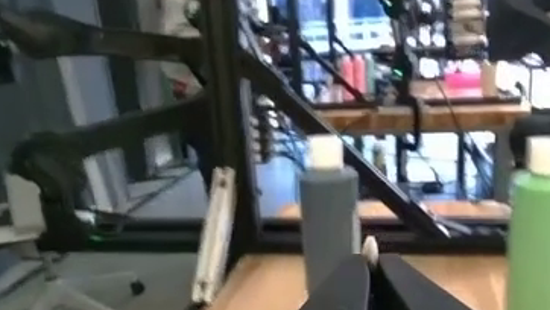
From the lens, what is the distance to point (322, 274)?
1.353 feet

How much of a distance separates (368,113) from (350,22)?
289.0 cm

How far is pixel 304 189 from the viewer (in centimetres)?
40.0

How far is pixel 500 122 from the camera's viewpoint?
4.480 feet

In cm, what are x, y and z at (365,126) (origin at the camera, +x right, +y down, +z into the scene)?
(27.0, -8.2, 145.6)

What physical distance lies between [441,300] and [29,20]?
0.615 metres

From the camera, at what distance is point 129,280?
2315mm

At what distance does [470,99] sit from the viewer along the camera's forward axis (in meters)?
1.522

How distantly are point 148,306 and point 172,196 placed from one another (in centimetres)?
135.6

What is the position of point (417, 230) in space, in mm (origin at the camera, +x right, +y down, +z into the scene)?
(157, 82, 527)

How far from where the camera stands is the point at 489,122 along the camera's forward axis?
1373mm

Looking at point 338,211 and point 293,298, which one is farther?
point 293,298

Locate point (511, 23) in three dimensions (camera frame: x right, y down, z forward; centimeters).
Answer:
(18.0, -10.1, 36.7)

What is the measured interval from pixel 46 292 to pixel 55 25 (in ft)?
5.552

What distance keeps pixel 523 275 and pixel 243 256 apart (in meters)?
0.322

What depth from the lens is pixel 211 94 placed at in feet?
1.798

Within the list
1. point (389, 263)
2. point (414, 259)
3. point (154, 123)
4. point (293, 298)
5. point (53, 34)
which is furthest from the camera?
point (154, 123)

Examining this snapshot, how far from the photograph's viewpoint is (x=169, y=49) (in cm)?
66.9

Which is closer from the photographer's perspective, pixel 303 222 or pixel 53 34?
pixel 303 222

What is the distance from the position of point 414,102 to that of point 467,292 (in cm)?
110.7

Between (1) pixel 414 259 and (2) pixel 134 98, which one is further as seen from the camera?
(2) pixel 134 98

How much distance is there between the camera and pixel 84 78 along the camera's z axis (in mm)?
3225

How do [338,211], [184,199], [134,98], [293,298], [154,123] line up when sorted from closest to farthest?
[338,211]
[293,298]
[154,123]
[184,199]
[134,98]
